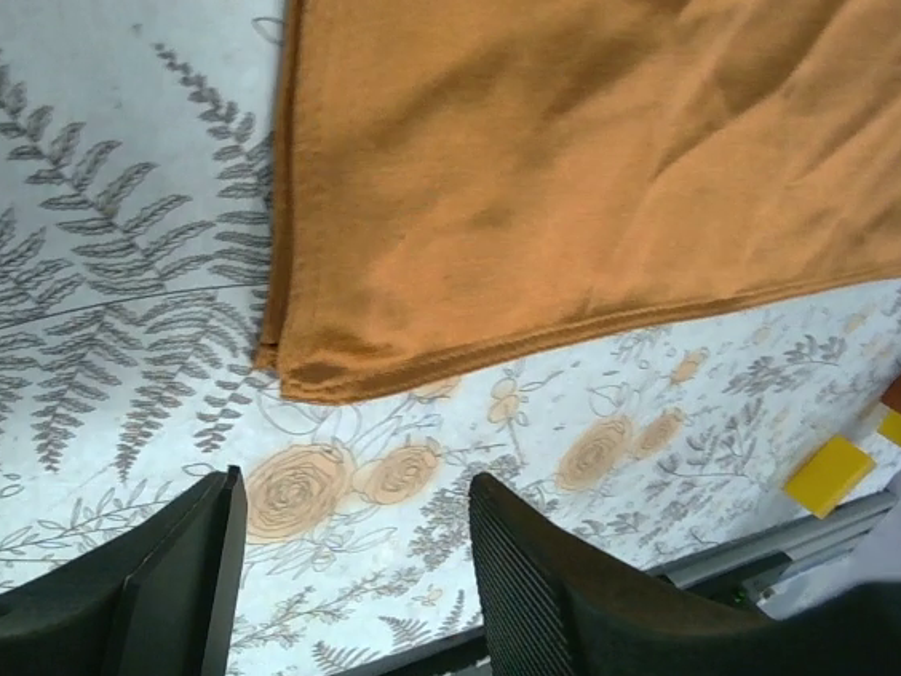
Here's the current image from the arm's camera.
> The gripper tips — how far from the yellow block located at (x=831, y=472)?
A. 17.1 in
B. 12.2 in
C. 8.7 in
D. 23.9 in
A
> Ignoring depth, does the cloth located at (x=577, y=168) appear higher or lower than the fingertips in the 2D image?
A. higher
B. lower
A
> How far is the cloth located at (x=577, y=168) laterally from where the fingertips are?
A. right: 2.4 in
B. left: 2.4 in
A
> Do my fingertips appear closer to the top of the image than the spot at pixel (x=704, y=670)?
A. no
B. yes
B
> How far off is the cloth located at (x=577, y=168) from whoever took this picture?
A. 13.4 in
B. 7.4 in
B
